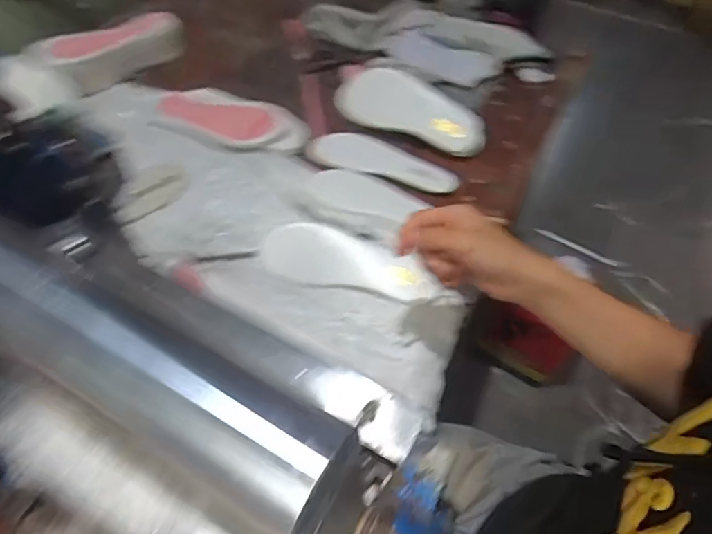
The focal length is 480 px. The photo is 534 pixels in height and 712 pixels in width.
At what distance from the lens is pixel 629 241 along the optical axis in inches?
78.19

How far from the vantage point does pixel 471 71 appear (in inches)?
37.57

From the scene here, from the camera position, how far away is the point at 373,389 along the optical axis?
0.27 m

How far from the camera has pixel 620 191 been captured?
6.812ft

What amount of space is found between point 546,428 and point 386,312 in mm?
976

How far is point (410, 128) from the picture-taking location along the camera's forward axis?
78.6 centimetres

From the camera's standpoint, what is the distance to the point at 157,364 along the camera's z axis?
20.9 cm

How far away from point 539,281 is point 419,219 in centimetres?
12.4

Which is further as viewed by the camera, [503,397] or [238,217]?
[503,397]

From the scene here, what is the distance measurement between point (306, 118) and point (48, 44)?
1.502 ft

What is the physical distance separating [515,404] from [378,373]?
0.98 meters

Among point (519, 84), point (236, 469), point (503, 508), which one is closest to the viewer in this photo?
point (236, 469)

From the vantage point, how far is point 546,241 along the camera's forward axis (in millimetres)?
1291

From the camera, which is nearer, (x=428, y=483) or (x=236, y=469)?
(x=236, y=469)

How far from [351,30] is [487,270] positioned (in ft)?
2.32

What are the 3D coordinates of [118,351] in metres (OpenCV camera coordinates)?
(-0.103, 0.036, 0.213)

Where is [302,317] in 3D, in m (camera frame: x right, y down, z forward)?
(-0.064, 0.061, 0.586)

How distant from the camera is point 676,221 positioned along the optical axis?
1833 mm

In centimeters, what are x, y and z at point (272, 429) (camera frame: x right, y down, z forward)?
(-3.3, 6.5, 19.5)

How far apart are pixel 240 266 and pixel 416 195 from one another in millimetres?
279

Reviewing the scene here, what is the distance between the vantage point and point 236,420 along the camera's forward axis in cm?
19.6

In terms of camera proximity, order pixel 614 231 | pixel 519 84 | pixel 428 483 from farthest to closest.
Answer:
1. pixel 614 231
2. pixel 519 84
3. pixel 428 483

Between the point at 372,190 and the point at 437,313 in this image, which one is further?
the point at 372,190
